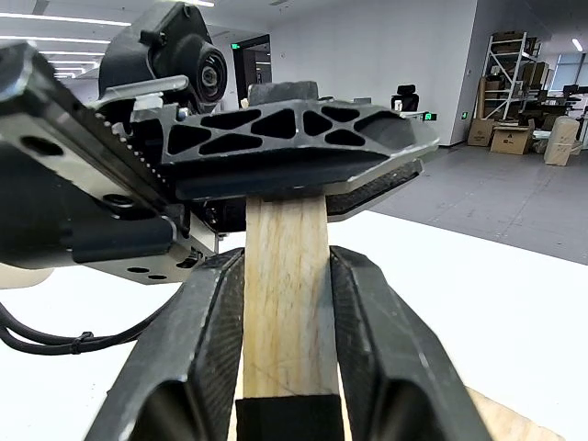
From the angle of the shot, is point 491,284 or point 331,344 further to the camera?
point 491,284

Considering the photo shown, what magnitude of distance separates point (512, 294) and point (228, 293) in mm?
422

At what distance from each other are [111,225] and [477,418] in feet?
0.378

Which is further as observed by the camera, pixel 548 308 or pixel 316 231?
pixel 548 308

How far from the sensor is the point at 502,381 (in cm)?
25.9

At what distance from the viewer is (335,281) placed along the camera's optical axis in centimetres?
8.9

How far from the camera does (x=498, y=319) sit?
32.9 centimetres

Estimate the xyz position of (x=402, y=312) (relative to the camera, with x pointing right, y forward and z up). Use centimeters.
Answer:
(2.7, 6.8, -1.8)

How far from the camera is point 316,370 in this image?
3.36 inches

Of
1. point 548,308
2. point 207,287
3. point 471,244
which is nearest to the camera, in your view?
point 207,287

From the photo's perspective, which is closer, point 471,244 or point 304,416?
point 304,416

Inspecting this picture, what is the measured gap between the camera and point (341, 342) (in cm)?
8.2

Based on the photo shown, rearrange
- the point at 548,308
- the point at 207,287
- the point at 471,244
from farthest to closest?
the point at 471,244
the point at 548,308
the point at 207,287

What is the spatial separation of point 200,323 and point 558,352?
0.380 m

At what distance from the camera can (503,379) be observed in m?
0.261

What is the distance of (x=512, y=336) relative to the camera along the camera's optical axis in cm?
30.5

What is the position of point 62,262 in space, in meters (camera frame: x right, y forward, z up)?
(-0.088, 0.108, -0.009)

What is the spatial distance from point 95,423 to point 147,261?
0.051 m

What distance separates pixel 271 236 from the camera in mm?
96

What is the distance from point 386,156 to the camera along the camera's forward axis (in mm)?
90

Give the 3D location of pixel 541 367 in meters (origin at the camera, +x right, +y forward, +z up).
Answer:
(0.245, 0.269, -0.124)

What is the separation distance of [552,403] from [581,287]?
0.218 meters

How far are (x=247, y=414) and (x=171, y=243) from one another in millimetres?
60
